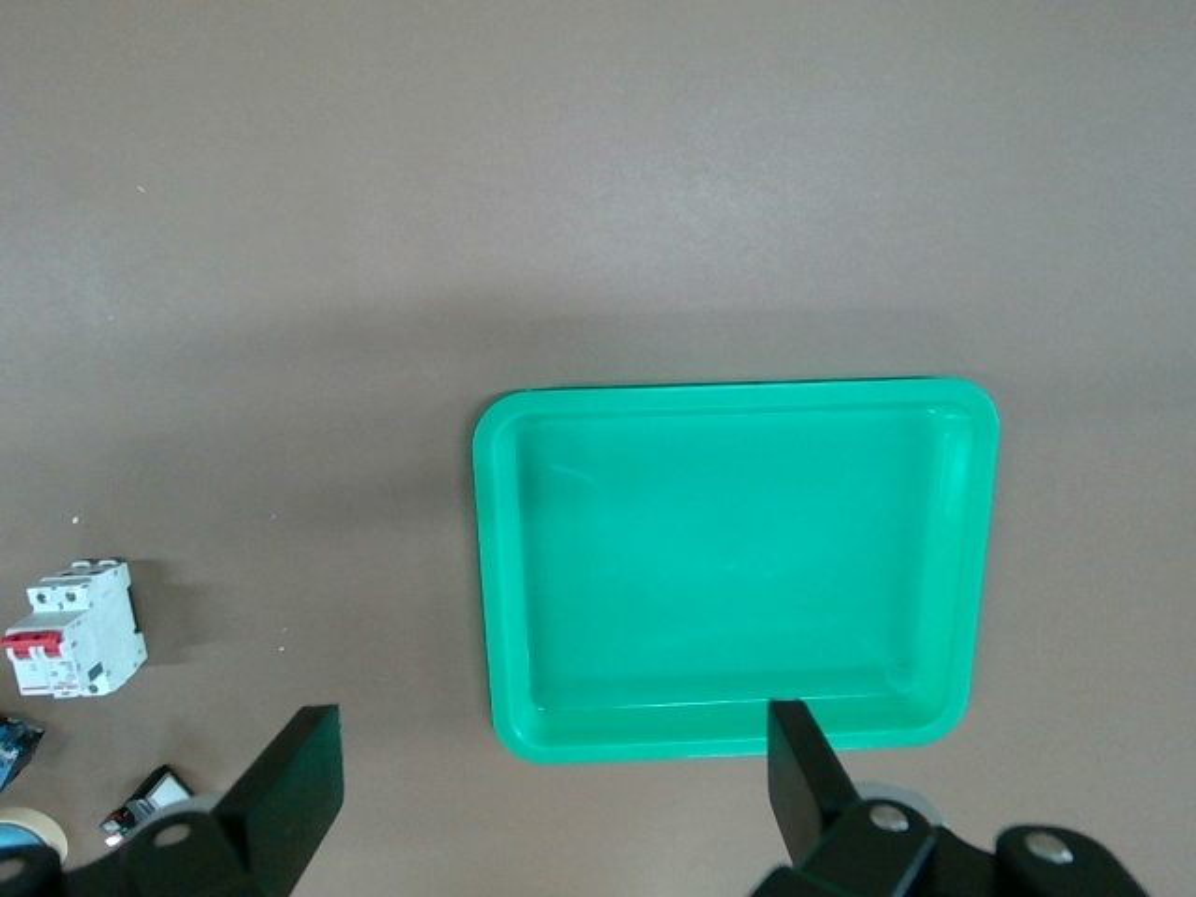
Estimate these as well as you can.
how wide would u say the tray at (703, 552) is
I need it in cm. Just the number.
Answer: 33.3
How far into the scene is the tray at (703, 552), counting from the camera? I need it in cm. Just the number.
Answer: 49.6
